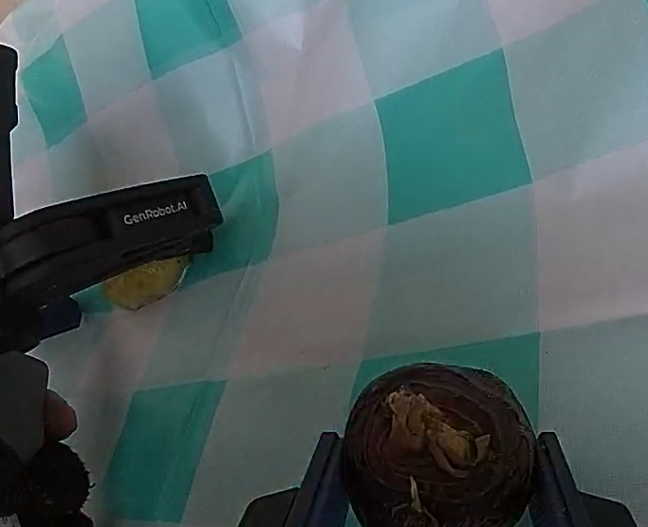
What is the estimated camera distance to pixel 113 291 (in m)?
0.282

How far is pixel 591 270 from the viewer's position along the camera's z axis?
152 mm

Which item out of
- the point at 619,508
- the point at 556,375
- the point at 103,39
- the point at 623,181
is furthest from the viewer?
the point at 103,39

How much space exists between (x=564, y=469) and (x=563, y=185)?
10.5 centimetres

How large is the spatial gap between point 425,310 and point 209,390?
0.088 meters

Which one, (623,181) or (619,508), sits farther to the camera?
(623,181)

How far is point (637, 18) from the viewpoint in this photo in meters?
0.160

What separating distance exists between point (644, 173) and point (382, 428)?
0.113m

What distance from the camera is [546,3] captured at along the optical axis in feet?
0.612

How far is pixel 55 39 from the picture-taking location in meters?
0.308

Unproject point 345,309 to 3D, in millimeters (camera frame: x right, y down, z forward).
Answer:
(7, 16, 200)

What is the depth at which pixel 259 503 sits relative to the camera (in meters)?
0.096

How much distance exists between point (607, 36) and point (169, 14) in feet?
0.686

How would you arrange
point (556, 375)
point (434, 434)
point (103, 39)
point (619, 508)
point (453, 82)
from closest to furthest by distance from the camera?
point (619, 508) → point (434, 434) → point (556, 375) → point (453, 82) → point (103, 39)

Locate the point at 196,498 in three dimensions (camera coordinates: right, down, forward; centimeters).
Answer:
(-4.4, 7.5, 17.8)

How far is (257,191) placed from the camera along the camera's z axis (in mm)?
268

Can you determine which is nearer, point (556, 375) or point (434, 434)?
point (434, 434)

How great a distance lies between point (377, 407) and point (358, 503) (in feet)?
0.065

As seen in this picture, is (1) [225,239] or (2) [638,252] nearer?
(2) [638,252]

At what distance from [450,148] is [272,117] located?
0.094 m

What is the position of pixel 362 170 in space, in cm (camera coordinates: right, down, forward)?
(1.5, -3.7, 23.2)

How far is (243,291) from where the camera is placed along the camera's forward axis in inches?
9.59

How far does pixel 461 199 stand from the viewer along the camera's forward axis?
198mm
